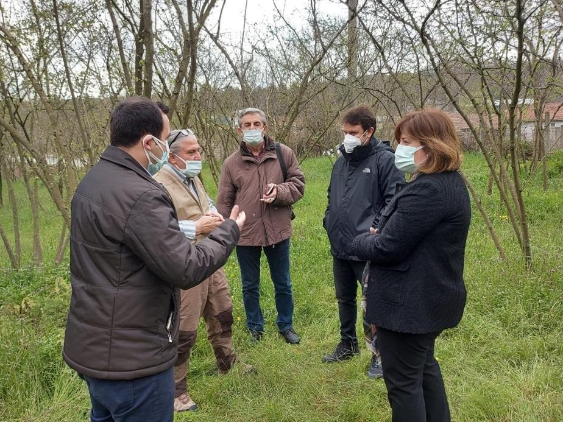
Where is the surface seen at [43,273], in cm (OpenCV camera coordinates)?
(-311, 82, 496)

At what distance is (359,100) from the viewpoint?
365 inches

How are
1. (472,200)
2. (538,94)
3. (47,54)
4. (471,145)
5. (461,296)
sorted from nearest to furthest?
(461,296) < (47,54) < (538,94) < (472,200) < (471,145)

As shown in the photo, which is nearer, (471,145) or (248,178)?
(248,178)

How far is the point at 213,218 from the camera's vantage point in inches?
82.4

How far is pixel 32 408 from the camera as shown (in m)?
2.53

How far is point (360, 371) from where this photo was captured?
281 centimetres

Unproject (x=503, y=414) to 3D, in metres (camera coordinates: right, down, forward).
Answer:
(1.33, 1.22, 2.33)

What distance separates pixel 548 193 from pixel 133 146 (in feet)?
26.3

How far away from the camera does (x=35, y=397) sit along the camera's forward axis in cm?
261

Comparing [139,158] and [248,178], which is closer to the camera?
[139,158]

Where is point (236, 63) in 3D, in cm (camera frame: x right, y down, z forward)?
(-81, -267, 696)

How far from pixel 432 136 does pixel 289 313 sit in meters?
2.16

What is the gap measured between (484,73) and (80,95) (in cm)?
512

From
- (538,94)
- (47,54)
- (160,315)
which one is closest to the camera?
(160,315)

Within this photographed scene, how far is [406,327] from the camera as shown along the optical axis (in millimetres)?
1699

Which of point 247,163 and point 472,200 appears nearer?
point 247,163

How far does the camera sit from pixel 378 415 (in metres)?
2.39

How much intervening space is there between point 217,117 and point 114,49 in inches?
134

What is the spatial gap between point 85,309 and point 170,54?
3406 mm

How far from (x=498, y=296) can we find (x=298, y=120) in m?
10.00

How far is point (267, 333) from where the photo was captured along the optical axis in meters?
3.45

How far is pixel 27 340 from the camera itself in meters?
3.08
